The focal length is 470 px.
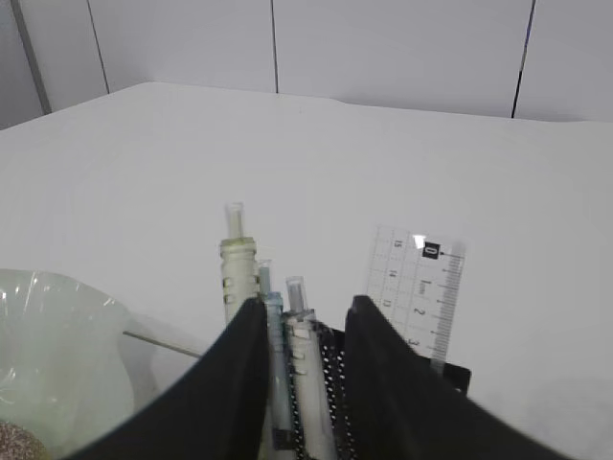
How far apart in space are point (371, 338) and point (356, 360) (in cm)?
1.0

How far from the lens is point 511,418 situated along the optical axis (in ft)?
0.825

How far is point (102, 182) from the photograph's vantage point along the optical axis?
1.752 ft

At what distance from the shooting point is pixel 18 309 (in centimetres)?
28.7

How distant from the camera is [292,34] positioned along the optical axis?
0.795 meters

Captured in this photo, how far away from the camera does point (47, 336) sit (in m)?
0.278

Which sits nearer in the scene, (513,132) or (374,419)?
(374,419)

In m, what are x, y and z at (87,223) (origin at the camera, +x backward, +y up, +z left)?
(-0.453, -0.011, 0.211)

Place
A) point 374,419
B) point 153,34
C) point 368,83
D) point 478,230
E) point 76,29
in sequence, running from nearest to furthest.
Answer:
point 374,419
point 478,230
point 368,83
point 153,34
point 76,29

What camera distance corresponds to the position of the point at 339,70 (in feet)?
2.585

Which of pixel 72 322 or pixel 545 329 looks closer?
pixel 72 322

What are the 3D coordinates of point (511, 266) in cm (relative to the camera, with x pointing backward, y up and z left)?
(-37.0, -4.3, -15.9)

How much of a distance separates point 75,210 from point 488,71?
58.2cm

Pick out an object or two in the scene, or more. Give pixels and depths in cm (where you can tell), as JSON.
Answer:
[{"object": "clear ruler", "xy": [420, 287]}, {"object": "pen", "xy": [309, 370], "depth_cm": 15.3}]

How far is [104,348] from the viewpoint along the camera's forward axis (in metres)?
0.246

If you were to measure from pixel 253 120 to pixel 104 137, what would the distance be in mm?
213

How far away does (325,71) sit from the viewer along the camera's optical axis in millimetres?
800

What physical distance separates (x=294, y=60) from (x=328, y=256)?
0.520 metres
